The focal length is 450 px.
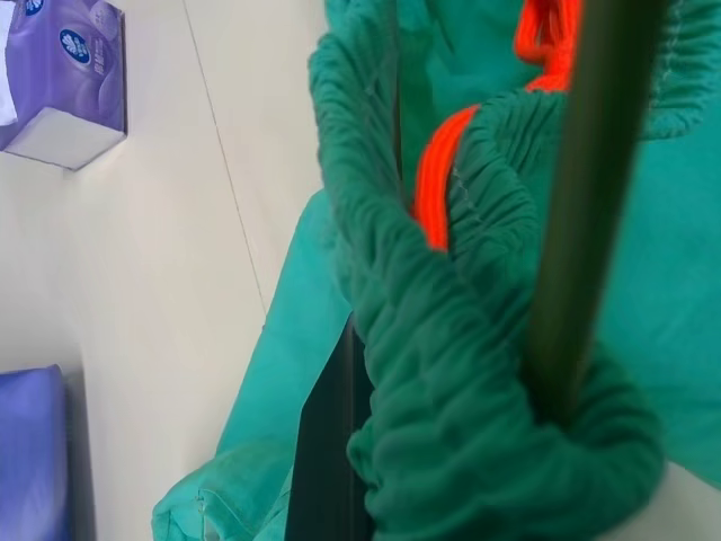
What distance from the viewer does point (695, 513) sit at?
0.105 m

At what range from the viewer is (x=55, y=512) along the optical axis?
0.313m

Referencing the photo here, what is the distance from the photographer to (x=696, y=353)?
0.136m

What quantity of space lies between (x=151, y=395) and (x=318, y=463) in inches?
11.21

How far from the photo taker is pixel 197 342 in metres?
0.283

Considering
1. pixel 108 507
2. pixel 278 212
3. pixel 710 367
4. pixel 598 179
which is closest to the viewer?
pixel 598 179

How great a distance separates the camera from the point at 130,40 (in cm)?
38.4

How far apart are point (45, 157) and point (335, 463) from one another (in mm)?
442

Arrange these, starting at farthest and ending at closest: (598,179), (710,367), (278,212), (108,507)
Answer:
1. (108,507)
2. (278,212)
3. (710,367)
4. (598,179)

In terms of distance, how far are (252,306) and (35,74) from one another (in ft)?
0.863

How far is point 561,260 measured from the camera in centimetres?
6.7

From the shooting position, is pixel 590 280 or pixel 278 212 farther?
pixel 278 212

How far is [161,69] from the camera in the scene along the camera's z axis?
1.146 ft

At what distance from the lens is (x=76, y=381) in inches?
14.76

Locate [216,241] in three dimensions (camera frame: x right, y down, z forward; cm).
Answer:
(-9.0, -2.0, 28.3)

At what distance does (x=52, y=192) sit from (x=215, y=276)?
288 mm

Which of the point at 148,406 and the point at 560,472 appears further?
the point at 148,406

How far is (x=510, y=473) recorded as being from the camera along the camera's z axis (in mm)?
64

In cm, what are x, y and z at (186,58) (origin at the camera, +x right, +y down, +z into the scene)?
(-12.9, -16.2, 33.0)

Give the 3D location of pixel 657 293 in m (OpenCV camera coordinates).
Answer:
(0.096, 0.006, 0.141)

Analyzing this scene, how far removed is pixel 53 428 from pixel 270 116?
0.280 m

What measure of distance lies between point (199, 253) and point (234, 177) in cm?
5.5

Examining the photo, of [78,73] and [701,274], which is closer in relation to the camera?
[701,274]
